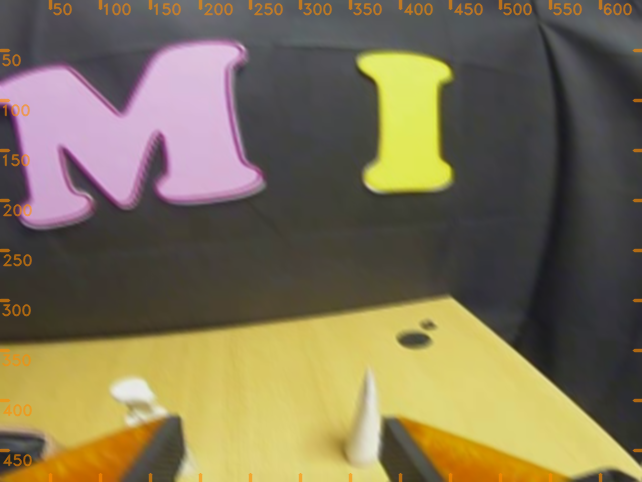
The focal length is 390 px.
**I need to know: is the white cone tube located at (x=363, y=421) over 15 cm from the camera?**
yes

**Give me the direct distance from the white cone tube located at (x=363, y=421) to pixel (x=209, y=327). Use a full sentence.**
Going straight from the white cone tube located at (x=363, y=421) to pixel (x=209, y=327) covers 39.8 cm.

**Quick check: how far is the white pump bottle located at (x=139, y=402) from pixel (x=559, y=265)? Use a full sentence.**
Measured in 3D, the distance from the white pump bottle located at (x=139, y=402) to pixel (x=559, y=265) is 87.6 cm.

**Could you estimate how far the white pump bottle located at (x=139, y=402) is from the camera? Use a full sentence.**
The distance from the camera to the white pump bottle located at (x=139, y=402) is 29.6 cm.

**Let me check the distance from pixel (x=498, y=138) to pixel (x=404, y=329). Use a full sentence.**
Taking depth into account, pixel (x=498, y=138) and pixel (x=404, y=329) are 45.3 cm apart.

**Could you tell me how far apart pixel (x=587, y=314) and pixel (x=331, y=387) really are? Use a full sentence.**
distance from pixel (x=587, y=314) to pixel (x=331, y=387) is roughly 62.4 cm

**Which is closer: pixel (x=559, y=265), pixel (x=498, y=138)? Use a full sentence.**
Out of pixel (x=559, y=265) and pixel (x=498, y=138), closest to the camera is pixel (x=498, y=138).

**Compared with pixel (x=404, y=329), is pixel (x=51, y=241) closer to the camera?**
yes

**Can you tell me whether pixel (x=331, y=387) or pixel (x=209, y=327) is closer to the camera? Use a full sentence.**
Between pixel (x=209, y=327) and pixel (x=331, y=387), the nearer to the camera turns out to be pixel (x=331, y=387).

